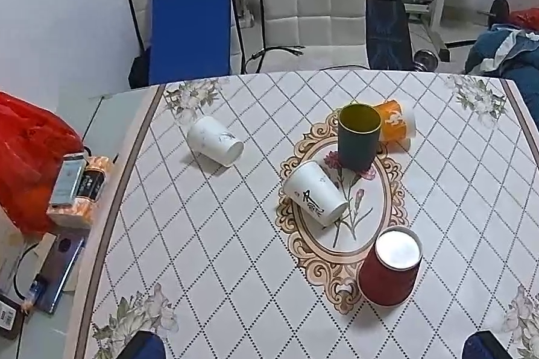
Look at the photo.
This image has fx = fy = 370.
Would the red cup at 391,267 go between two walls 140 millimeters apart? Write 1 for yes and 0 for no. 1
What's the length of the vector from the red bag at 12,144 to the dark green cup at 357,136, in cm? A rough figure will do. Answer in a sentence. Measured in 3D, the distance from the red bag at 12,144 to the dark green cup at 357,136 is 62 centimeters.
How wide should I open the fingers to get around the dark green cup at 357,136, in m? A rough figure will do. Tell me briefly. The dark green cup at 357,136 measures 0.07 meters across.
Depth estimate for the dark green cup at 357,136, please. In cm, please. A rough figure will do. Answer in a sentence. The distance from the camera to the dark green cup at 357,136 is 55 centimeters.
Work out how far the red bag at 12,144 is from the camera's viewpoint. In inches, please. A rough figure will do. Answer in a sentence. From where the picture was taken, the red bag at 12,144 is about 20 inches away.
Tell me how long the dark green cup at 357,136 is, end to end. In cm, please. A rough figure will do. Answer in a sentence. The maximum extent of the dark green cup at 357,136 is roughly 12 centimeters.
